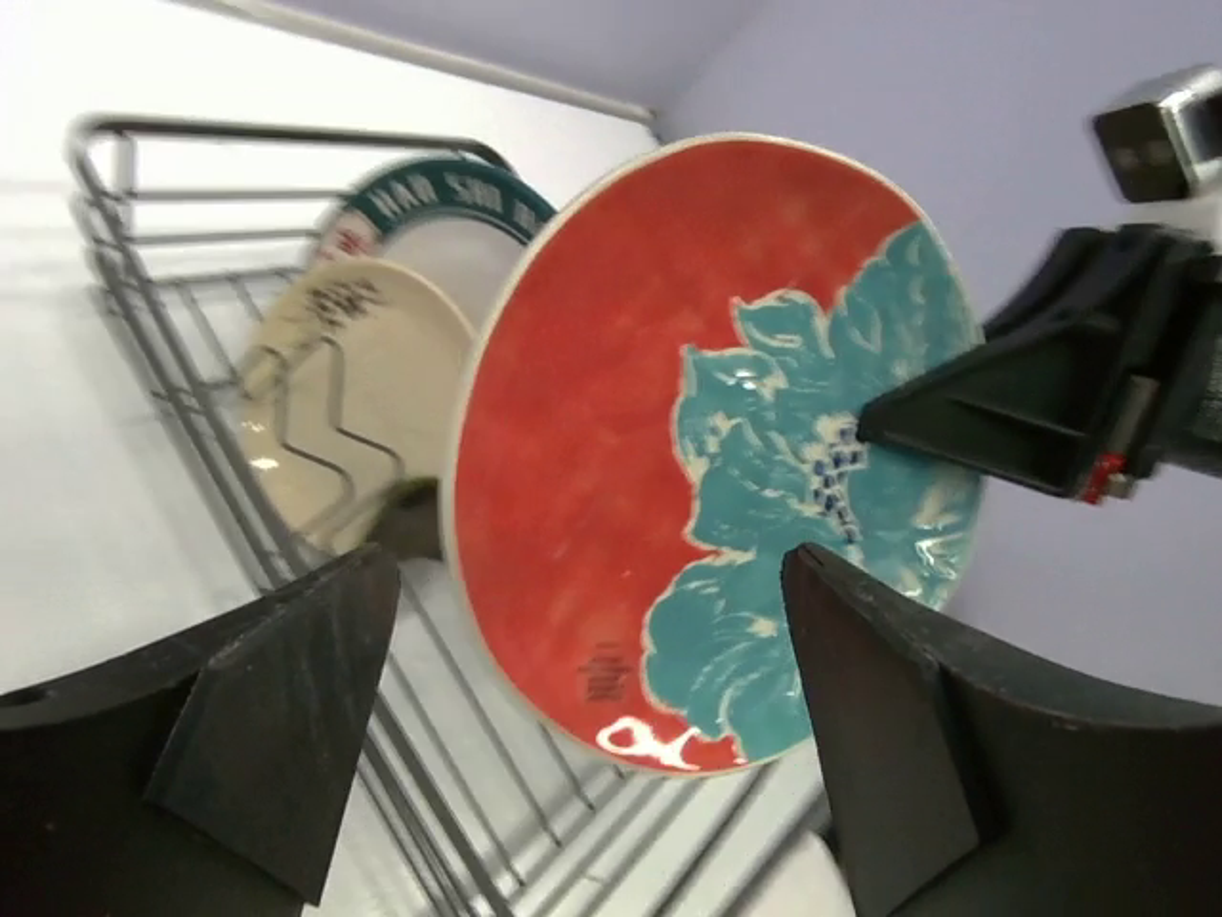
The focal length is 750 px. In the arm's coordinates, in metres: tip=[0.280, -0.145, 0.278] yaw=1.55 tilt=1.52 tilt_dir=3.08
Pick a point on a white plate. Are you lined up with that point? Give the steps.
White plate: pixel (358, 354)
Where the gripper would land if it went straight down: (225, 790)
Error right in the picture ≈ -0.014 m, ignoring height (the point only appears right of the landing spot because of the viewpoint)
Error up in the picture ≈ 0.179 m
Picture right, in the arm's axes = (cos(yaw), sin(yaw)) = (cos(1.55), sin(1.55)) = (0.021, 1.000)
Picture up, in the arm's axes = (-sin(yaw), cos(yaw)) = (-1.000, 0.021)
Move = error right × picture right + error up × picture up = -0.014 × (0.021, 1.000) + 0.179 × (-1.000, 0.021) = (-0.179, -0.010) m
Target = tip + move = (0.280, -0.145) + (-0.179, -0.010) = (0.101, -0.155) m
Distance to move = √((-0.179)² + (-0.010)²) = 0.179 m
Lined up (within 0.02 m)? 0.179 ≥ 0.02, so no
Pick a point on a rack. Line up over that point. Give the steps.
Rack: pixel (499, 816)
Where the gripper would land if it went straight down: (225, 790)
Error right in the picture ≈ 0.137 m
Error up in the picture ≈ 0.006 m, ignoring height (the point only appears below the landing spot because of the viewpoint)
Picture right, in the arm's axes = (cos(yaw), sin(yaw)) = (cos(1.55), sin(1.55)) = (0.021, 1.000)
Picture up, in the arm's axes = (-sin(yaw), cos(yaw)) = (-1.000, 0.021)
Move = error right × picture right + error up × picture up = 0.137 × (0.021, 1.000) + 0.006 × (-1.000, 0.021) = (-0.003, 0.137) m
Target = tip + move = (0.280, -0.145) + (-0.003, 0.137) = (0.277, -0.008) m
Distance to move = √((-0.003)² + 0.137²) = 0.137 m
Already lined up (within 0.02 m)? 0.137 ≥ 0.02, so no
